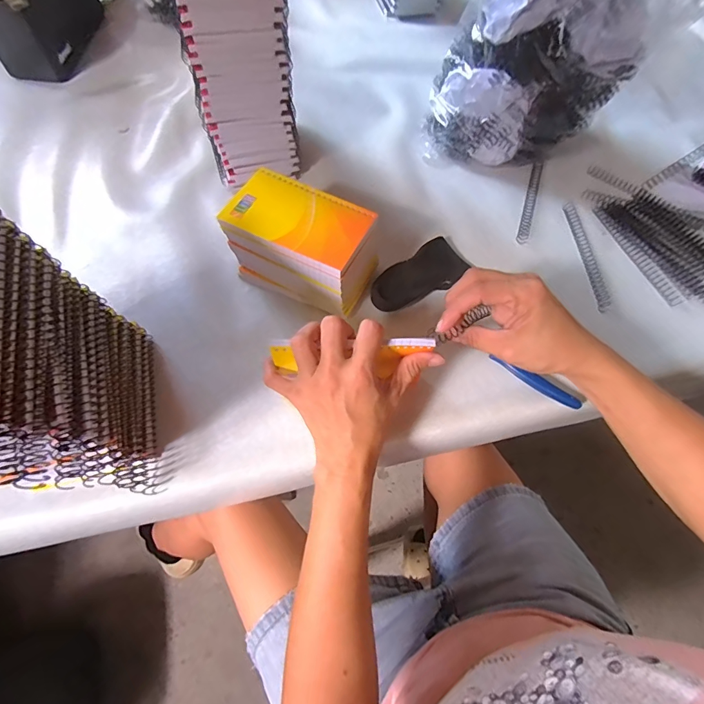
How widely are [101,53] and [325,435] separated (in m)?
0.679

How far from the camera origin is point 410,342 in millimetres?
316

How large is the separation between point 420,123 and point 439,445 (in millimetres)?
446

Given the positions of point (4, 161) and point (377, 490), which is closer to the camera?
point (4, 161)

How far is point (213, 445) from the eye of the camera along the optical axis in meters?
0.350

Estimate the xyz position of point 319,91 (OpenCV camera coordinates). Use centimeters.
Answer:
(-4.8, -38.6, 58.5)

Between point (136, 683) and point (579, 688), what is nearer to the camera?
point (579, 688)

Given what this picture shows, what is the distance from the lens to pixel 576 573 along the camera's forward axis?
1.484 feet

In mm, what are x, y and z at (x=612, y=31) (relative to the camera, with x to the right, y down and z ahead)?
(255, -314, 387)

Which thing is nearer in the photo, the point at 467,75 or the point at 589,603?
the point at 589,603

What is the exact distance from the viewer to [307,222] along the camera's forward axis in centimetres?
36.7

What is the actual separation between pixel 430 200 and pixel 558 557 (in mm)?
455

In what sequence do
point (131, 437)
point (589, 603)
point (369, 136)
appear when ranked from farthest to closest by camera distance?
point (369, 136)
point (589, 603)
point (131, 437)

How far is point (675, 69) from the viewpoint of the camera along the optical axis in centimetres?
65.1

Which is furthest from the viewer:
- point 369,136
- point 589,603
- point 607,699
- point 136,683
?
point 136,683

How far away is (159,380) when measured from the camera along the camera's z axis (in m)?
0.371

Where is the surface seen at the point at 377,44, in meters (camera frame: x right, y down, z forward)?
(0.042, -0.510, 0.654)

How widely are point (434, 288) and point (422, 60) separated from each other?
0.450m

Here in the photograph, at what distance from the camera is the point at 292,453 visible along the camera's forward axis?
35.0 centimetres

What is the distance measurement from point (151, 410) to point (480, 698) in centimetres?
33.6

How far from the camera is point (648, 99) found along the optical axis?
1.975 ft

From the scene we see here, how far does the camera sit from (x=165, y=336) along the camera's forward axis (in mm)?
391

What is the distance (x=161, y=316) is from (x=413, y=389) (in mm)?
265
